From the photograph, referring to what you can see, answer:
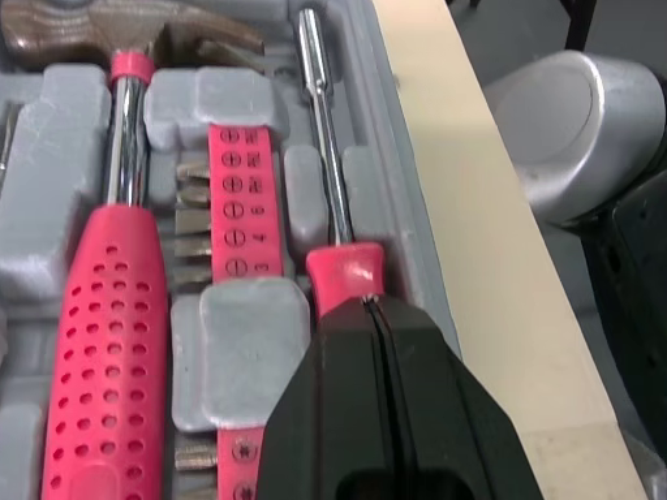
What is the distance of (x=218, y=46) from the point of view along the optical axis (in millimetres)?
148

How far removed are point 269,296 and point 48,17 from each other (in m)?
0.101

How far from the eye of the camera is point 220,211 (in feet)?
0.378

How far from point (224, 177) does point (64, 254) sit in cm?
3.6

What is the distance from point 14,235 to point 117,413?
44 mm

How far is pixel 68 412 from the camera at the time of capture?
88 millimetres

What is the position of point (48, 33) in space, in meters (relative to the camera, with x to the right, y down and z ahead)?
(-0.075, -0.057, 0.136)

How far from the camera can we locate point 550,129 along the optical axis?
28.3 centimetres

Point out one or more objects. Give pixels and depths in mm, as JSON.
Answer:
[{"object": "screwdriver", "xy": [325, 154], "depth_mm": 130}, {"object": "pink-handled hammer", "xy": [110, 350], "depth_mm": 95}]

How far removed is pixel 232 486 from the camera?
89 mm

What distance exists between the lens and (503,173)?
161mm

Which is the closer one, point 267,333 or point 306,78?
point 267,333

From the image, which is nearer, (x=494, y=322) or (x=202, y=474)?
(x=202, y=474)

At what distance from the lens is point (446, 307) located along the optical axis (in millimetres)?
106

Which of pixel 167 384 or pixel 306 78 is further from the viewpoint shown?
pixel 306 78

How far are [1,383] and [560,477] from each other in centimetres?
12.0

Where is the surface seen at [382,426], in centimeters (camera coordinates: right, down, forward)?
(0.6, 2.1, 6.1)

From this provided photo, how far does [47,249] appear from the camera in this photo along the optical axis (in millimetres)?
102
